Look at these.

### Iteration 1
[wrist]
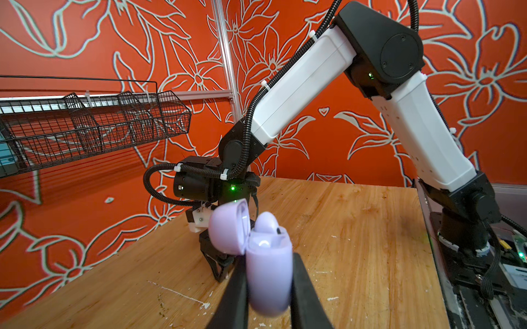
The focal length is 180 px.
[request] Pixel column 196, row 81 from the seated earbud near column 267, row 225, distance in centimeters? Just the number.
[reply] 80.6

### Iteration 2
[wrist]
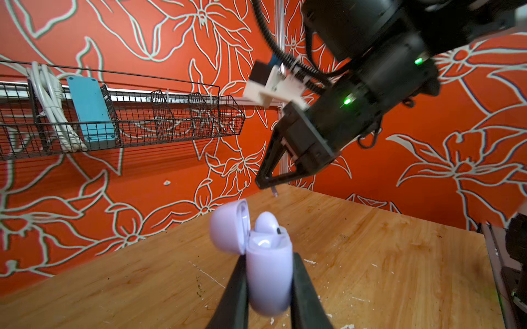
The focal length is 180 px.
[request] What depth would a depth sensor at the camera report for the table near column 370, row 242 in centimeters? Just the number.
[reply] 48.4

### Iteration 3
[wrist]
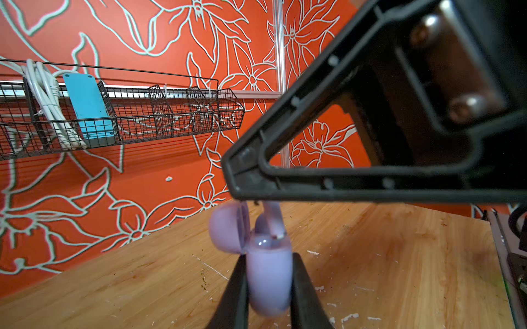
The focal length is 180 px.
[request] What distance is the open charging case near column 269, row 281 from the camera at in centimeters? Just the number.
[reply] 7.1
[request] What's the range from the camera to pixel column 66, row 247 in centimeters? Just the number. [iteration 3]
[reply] 46.0
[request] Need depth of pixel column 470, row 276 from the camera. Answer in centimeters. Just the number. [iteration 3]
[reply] 33.7

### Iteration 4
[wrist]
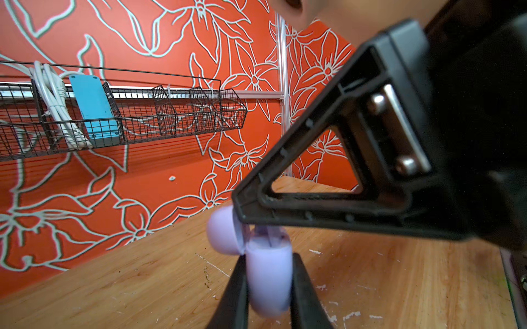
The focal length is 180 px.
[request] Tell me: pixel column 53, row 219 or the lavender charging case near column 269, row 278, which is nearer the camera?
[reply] lavender charging case near column 269, row 278
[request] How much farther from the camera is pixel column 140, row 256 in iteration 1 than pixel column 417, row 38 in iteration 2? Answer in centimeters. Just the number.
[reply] 33.4
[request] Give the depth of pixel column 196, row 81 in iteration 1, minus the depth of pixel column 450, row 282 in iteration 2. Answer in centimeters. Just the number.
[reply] 40.8
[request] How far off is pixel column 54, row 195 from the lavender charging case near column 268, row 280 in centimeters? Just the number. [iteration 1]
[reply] 63.8
